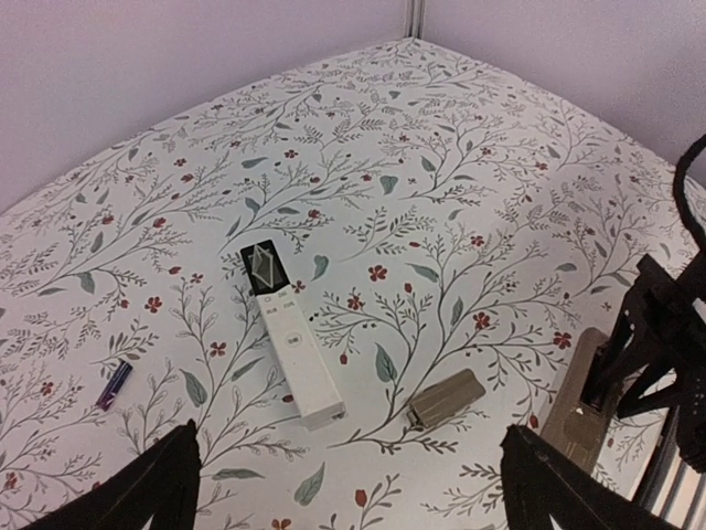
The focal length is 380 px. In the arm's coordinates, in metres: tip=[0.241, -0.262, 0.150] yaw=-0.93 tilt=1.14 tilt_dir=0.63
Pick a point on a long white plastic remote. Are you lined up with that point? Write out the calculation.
Long white plastic remote: pixel (314, 392)
Spot straight below the gripper: (345, 492)
Gap right in the picture ≈ -0.019 m
Gap up in the picture ≈ 0.062 m
Picture right, in the arm's axes = (cos(yaw), sin(yaw)) = (cos(-0.93), sin(-0.93)) = (0.598, -0.802)
Picture up, in the arm's axes = (-sin(yaw), cos(yaw)) = (0.802, 0.598)
Move = gap right · picture right + gap up · picture up = -0.019 · (0.598, -0.802) + 0.062 · (0.802, 0.598) = (0.038, 0.052) m
New position = tip + move = (0.241, -0.262) + (0.038, 0.052) = (0.279, -0.210) m
Length of the move = √(0.038² + 0.052²) = 0.064 m
Lined up (within 0.02 m)? 0.064 ≥ 0.02, so no
